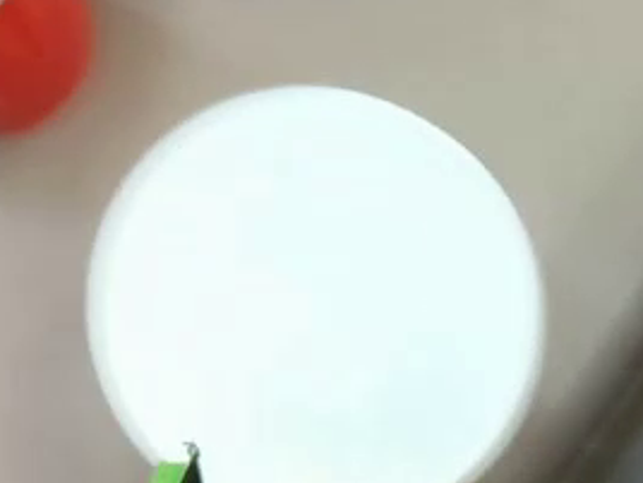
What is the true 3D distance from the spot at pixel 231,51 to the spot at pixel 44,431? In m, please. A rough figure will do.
0.14 m
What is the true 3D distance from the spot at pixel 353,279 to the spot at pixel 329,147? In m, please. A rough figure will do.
0.03 m
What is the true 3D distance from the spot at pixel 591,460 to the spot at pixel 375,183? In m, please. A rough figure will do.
0.11 m
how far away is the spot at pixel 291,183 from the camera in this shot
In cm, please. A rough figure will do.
22 cm
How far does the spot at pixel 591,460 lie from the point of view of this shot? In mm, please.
254 mm
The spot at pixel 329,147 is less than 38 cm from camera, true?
yep
